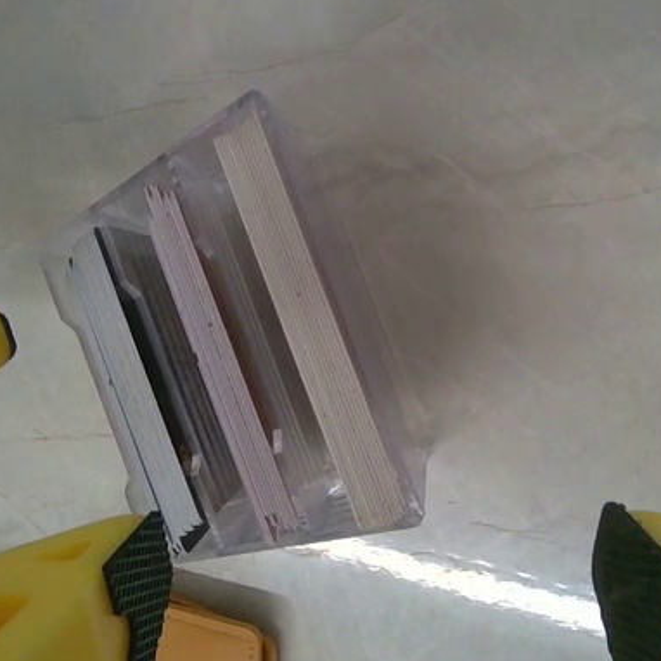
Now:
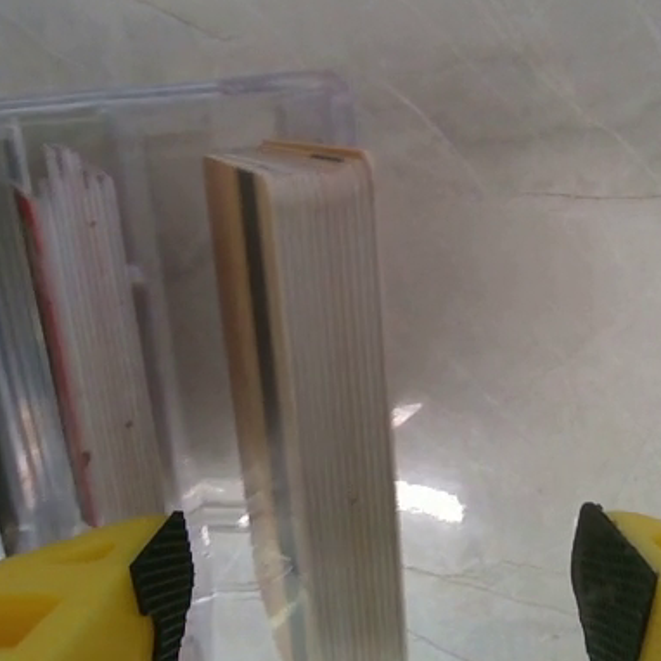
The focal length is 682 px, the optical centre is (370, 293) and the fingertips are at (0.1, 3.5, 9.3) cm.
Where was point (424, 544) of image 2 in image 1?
[498, 503]
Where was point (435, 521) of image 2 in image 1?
[503, 483]
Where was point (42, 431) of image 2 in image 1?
[196, 398]
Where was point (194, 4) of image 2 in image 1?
[304, 117]
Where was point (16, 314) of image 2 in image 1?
[167, 315]
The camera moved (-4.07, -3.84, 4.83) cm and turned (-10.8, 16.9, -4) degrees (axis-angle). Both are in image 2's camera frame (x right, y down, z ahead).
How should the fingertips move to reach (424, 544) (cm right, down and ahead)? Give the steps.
Same point in image 1: (498, 503)
Lens distortion: small
With the camera's turn undone = (498, 503) rotated by (10.8, -16.9, 4) degrees = (284, 368)
Parallax in y = 368 - 544 = -176 px
Pixels from centre = 368 - 293 = 75 px
Depth = (focal length × move down - pixels from centre × move ahead) / parallax = (682 × (-3.84) - 75 × 4.83) / (-176) = (-2618.88 - 362.25) / (-176) = -2981.13 / (-176) = 16.9 cm
Right of the camera = (x - centre x) × depth / focal length = (424 - 370) × 16.9 / 682 = 1.3 cm
Down from the camera = (y - centre y) × depth / focal length = (544 - 293) × 16.9 / 682 = 6.2 cm
Offset = (right, down, depth) - fingertips = (1.3, 6.2, 16.9) - (0.1, 3.5, 9.3) = (1.2, 2.7, 7.6) cm
If I closed now, would that point be between the fingertips? no
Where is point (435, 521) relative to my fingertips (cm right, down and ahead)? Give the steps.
Same point in image 1: (503, 483)
Lens distortion: small
With the camera's turn undone = (503, 483) rotated by (10.8, -16.9, 4) degrees = (290, 349)
Parallax in y = 349 - 521 = -172 px
Pixels from centre = 349 - 293 = 56 px
Depth = (focal length × move down - pixels from centre × move ahead) / parallax = (682 × (-3.84) - 56 × 4.83) / (-172) = (-2618.88 - 270.48) / (-172) = -2889.36 / (-172) = 16.8 cm
Right of the camera = (x - centre x) × depth / focal length = (435 - 370) × 16.8 / 682 = 1.6 cm
Down from the camera = (y - centre y) × depth / focal length = (521 - 293) × 16.8 / 682 = 5.6 cm
Offset = (right, down, depth) - fingertips = (1.6, 5.6, 16.8) - (0.1, 3.5, 9.3) = (1.5, 2.1, 7.5) cm
If I closed now, would that point be between the fingertips? no
